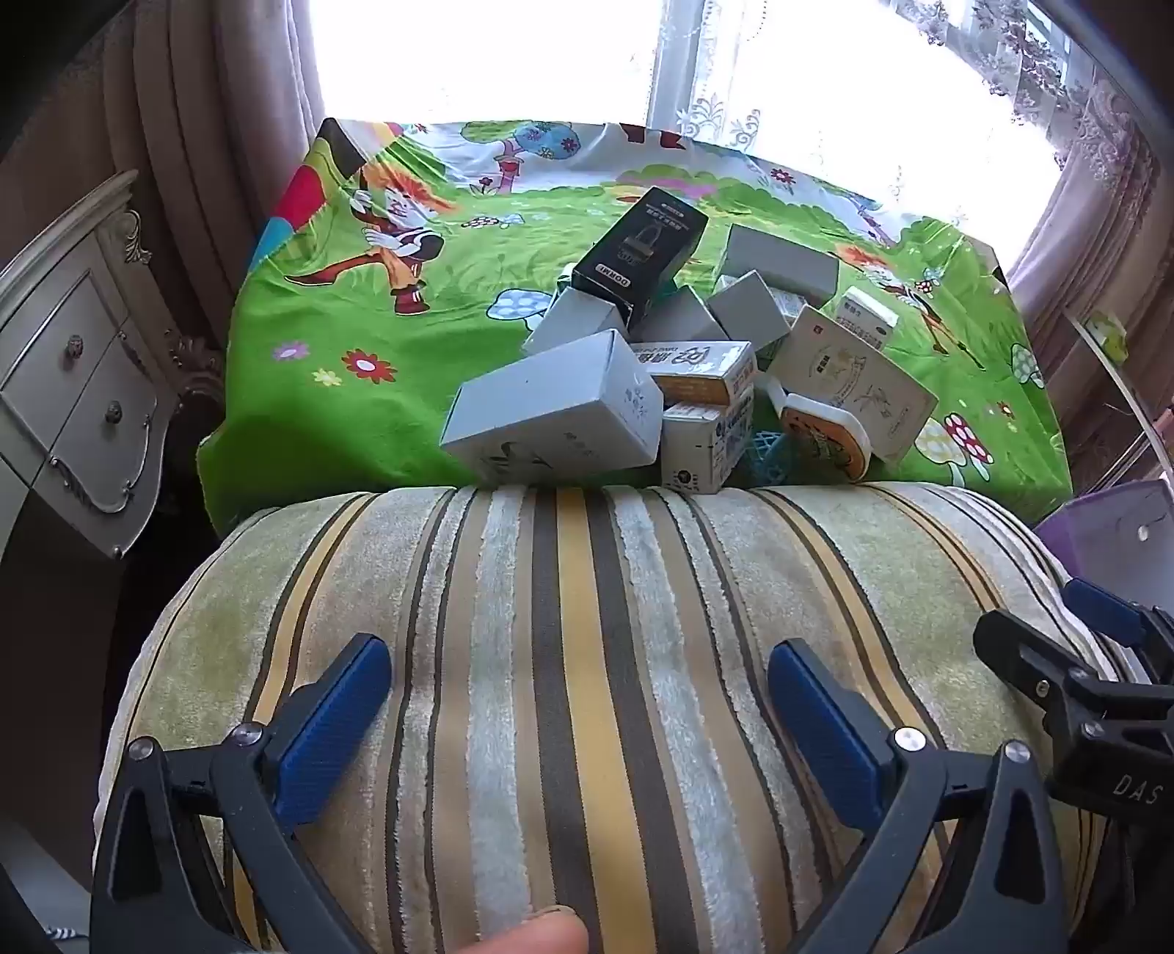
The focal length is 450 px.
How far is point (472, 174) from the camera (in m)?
0.458
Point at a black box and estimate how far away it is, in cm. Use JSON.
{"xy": [640, 253], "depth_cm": 21.1}
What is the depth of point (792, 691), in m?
0.091
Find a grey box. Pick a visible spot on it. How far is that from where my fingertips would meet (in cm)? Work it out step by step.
Where the fingertips would meet: at (578, 625), depth ≈ 13.1 cm
Grey box: at (555, 411), depth ≈ 15.2 cm
Ahead = object depth - fingertip depth = 15.2 - 13.1 = 2.1 cm
Right of the fingertips ≈ -0.8 cm
Down from the fingertips ≈ -6.8 cm
Distance = √(ahead² + right² + down²) = √(2.1² + (-0.8)² + (-6.8)²) = 7.2 cm
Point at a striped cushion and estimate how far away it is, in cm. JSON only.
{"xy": [588, 624], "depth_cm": 11.4}
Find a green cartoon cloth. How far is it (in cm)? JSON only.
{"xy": [345, 425], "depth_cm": 21.0}
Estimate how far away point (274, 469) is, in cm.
20.8
